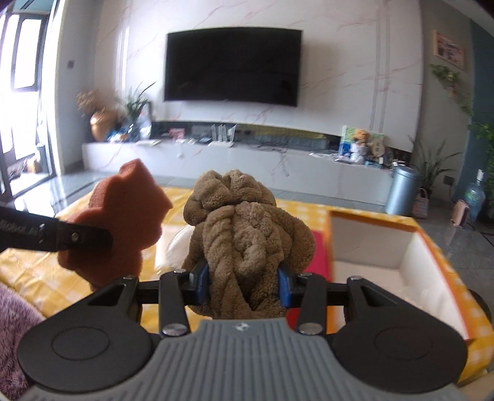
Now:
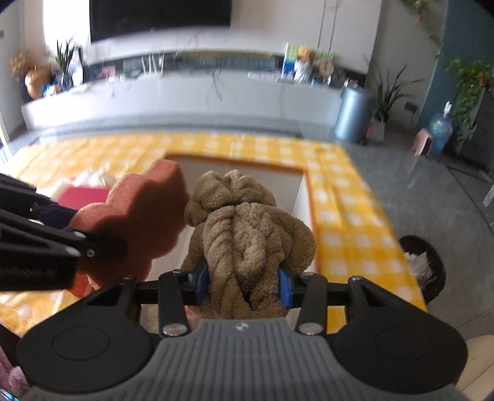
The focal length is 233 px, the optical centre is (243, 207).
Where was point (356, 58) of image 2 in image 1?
[403, 139]
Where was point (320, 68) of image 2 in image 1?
[372, 149]
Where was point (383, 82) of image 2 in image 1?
[426, 159]
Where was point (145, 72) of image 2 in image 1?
[214, 139]
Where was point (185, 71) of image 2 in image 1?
[253, 145]
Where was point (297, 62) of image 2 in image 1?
[353, 143]
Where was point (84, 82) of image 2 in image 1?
[151, 137]
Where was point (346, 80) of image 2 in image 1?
[395, 161]
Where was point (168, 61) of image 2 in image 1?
[237, 133]
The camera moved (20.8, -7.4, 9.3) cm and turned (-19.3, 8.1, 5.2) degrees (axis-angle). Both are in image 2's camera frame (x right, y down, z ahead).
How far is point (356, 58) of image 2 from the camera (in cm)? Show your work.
Match in image 1: (403, 139)
Lens distortion: too large to triangulate
Depth by eye ~ 147.2 cm
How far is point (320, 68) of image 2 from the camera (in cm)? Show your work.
Match in image 1: (372, 149)
Lens distortion: too large to triangulate
Depth by eye ~ 150.9 cm
